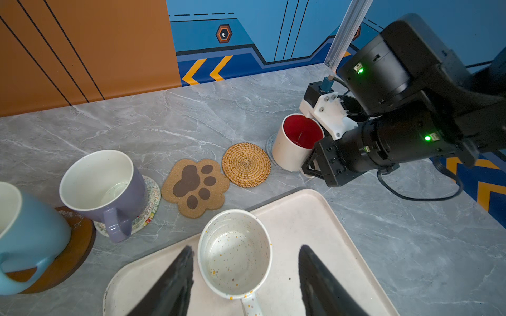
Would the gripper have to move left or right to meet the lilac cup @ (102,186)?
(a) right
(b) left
b
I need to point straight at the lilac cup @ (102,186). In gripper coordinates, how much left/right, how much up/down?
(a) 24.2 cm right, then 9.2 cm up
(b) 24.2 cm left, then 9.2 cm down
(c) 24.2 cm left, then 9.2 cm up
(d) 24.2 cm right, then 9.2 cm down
b
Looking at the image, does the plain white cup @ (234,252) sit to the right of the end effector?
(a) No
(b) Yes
a
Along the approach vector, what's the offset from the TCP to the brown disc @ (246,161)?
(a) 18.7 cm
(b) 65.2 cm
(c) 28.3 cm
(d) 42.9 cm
c
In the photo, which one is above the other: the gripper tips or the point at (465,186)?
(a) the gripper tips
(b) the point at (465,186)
b
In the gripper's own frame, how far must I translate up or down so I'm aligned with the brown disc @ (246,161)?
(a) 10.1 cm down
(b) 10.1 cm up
a
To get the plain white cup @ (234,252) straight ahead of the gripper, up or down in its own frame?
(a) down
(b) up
a
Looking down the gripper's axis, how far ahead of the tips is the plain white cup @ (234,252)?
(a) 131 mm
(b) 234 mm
a
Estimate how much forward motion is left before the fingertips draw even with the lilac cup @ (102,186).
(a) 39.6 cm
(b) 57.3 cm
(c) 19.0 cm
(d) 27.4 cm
c
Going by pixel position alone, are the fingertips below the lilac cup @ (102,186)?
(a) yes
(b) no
a
